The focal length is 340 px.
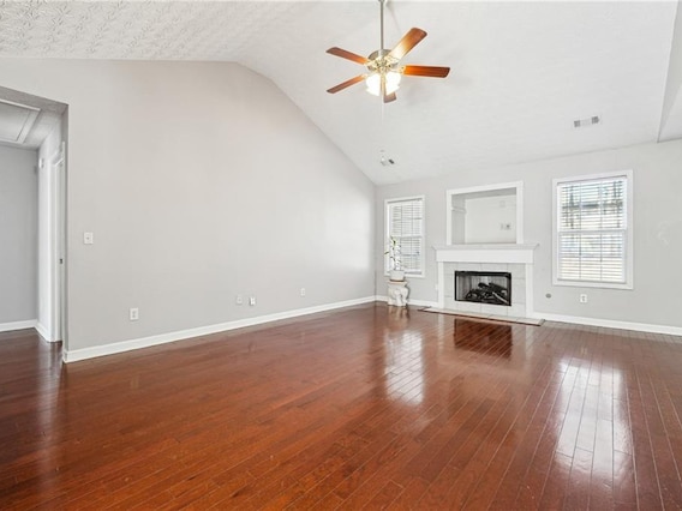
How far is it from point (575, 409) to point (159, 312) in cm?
410

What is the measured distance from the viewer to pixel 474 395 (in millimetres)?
2705

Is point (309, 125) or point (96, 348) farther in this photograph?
point (309, 125)

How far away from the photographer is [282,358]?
352cm

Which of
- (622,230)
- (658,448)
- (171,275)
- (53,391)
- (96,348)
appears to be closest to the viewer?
(658,448)

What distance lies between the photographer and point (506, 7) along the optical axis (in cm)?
352

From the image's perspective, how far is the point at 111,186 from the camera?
3496 mm

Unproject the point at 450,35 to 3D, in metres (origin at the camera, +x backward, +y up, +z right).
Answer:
(-3.93, 2.51, 1.24)

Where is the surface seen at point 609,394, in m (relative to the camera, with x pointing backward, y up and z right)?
(-2.80, -1.10, 2.12)

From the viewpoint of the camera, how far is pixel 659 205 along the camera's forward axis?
484 centimetres

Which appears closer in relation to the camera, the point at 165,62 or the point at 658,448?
the point at 658,448

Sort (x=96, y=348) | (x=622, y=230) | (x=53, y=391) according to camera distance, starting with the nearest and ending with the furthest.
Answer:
1. (x=53, y=391)
2. (x=96, y=348)
3. (x=622, y=230)

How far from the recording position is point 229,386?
2.76 metres

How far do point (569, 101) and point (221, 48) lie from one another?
4.47m

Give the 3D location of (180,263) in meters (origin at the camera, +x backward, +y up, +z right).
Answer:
(-4.09, -0.10, -1.99)

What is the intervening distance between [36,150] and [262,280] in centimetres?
376

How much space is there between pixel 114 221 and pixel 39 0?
6.31 ft

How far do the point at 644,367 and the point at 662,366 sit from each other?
0.21m

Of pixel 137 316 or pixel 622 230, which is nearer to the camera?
pixel 137 316

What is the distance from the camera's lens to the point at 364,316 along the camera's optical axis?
19.1 ft

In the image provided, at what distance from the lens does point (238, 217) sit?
15.6 feet

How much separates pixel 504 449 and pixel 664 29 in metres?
4.21

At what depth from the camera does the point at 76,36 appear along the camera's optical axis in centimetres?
285
